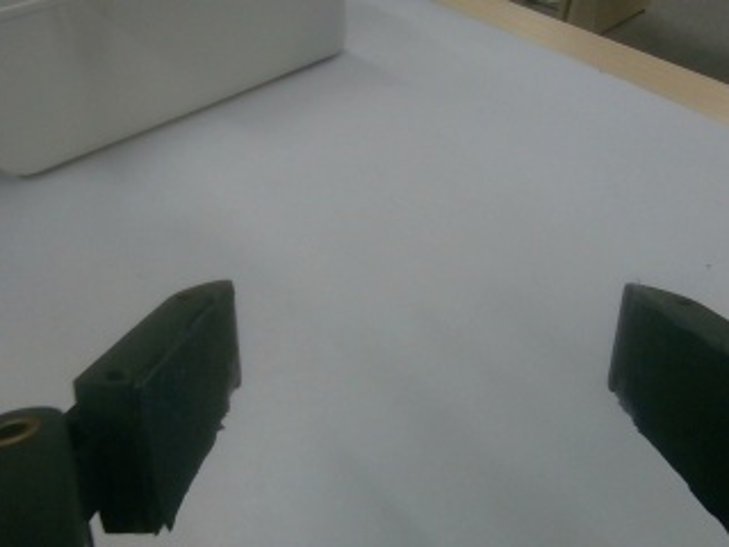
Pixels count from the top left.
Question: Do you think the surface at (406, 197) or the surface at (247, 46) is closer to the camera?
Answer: the surface at (406, 197)

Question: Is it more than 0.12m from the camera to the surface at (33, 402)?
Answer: Yes

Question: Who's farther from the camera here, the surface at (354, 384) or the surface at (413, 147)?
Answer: The surface at (413, 147) lies farther out.

